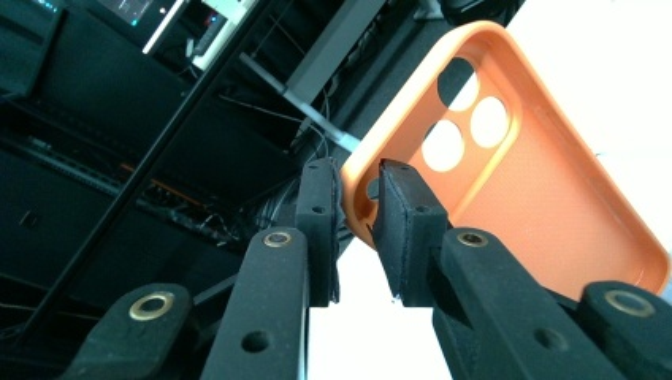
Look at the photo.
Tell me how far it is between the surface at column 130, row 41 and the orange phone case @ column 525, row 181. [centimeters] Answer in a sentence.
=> Taking depth into account, the surface at column 130, row 41 and the orange phone case @ column 525, row 181 are 138.7 cm apart.
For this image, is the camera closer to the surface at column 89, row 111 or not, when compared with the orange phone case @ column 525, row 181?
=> no
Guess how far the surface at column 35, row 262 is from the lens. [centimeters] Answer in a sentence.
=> The estimated depth of the surface at column 35, row 262 from the camera is 102.7 cm.
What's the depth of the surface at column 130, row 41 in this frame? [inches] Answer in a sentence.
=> From the viewpoint of this photo, the surface at column 130, row 41 is 46.1 in away.
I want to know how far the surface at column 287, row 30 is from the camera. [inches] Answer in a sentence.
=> The surface at column 287, row 30 lies at roughly 65.5 in from the camera.
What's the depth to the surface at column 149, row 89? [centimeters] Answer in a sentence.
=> The estimated depth of the surface at column 149, row 89 from the camera is 129.5 cm.
